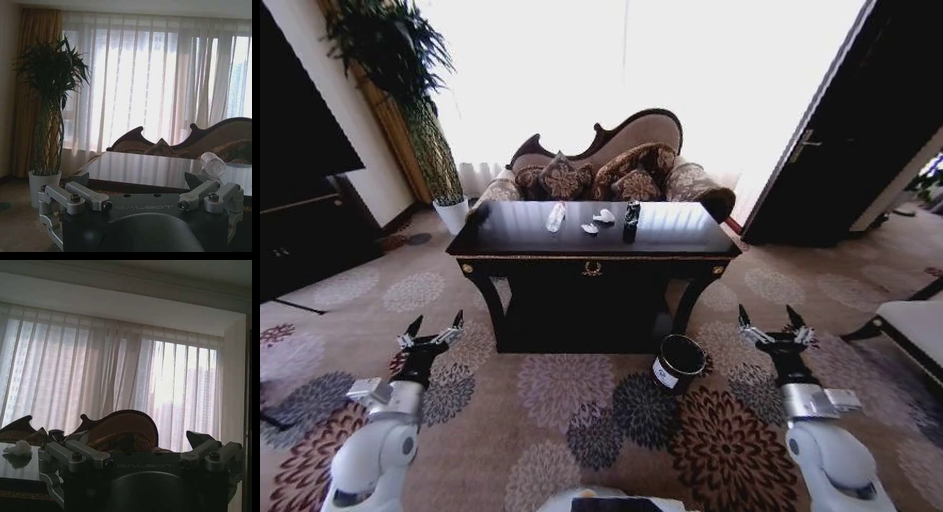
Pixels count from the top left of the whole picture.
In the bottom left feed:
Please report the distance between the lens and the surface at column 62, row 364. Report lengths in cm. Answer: It's about 277.2 centimetres away.
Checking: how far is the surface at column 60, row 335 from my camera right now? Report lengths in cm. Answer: 282.3 centimetres from the camera.
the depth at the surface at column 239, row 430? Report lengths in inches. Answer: It's roughly 79.9 inches from the lens.
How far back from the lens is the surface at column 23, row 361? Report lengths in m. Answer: Close to 2.721 metres.
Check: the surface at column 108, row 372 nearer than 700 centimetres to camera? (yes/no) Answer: Yes
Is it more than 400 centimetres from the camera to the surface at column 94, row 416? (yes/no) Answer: No
